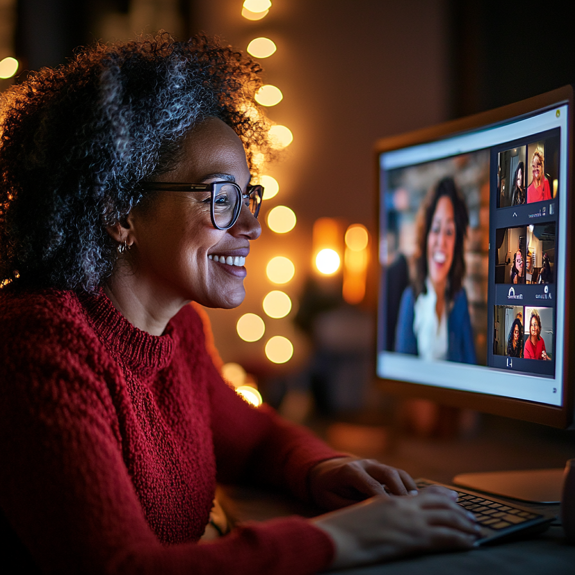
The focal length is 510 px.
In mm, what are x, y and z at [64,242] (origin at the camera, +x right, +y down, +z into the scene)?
(-356, -71, 818)

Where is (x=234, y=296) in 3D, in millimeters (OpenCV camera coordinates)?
(-97, 16, 932)

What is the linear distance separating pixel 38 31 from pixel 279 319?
1.64m

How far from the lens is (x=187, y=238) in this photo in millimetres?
872

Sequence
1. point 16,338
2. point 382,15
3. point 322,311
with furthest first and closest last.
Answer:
point 382,15 → point 322,311 → point 16,338

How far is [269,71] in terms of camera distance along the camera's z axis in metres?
2.35

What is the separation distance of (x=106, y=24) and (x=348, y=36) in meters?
1.14

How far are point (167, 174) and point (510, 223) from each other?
576 millimetres

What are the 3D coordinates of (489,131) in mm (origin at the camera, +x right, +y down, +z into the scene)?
(353, -272, 895)

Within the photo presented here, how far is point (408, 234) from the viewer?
1.09m

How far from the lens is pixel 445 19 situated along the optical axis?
2.23 m

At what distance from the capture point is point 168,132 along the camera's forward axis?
857 millimetres

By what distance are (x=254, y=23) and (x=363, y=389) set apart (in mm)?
1734

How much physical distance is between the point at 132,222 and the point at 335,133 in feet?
5.47

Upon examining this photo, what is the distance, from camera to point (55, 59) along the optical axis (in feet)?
7.57

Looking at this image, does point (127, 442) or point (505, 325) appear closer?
point (127, 442)

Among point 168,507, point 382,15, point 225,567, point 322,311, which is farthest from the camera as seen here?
point 382,15

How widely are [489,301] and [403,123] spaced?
162 cm

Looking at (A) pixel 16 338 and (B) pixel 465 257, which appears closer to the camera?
(A) pixel 16 338

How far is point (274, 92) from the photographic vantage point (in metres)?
2.36

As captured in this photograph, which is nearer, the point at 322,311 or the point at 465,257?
the point at 465,257

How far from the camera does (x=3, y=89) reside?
2.07 meters

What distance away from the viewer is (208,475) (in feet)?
2.96
